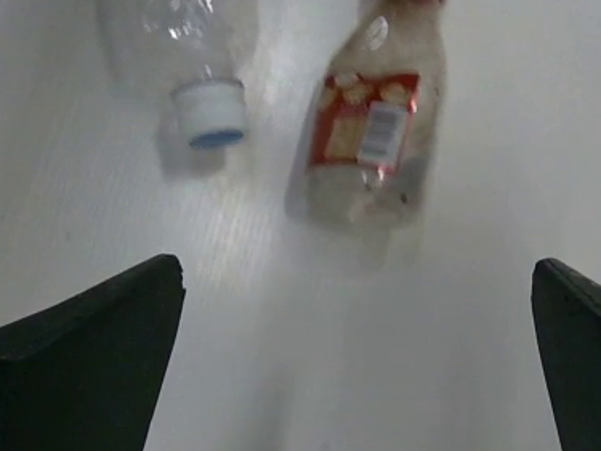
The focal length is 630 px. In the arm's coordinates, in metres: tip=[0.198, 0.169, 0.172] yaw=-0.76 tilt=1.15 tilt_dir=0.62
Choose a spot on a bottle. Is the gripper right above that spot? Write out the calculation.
Bottle: pixel (375, 119)
Where the gripper would land: (232, 308)
Error right in the image ≈ 0.052 m
Error up in the image ≈ 0.084 m
Image right, in the arm's axes = (cos(yaw), sin(yaw)) = (cos(-0.76), sin(-0.76)) = (0.725, -0.689)
Image up, in the arm's axes = (-sin(yaw), cos(yaw)) = (0.689, 0.725)
Move = error right · image right + error up · image up = 0.052 · (0.725, -0.689) + 0.084 · (0.689, 0.725) = (0.096, 0.025) m
Goal = tip + move = (0.198, 0.169) + (0.096, 0.025) = (0.294, 0.194) m
Length of the move = √(0.096² + 0.025²) = 0.099 m
Lined up (within 0.02 m)? 0.099 ≥ 0.02, so no
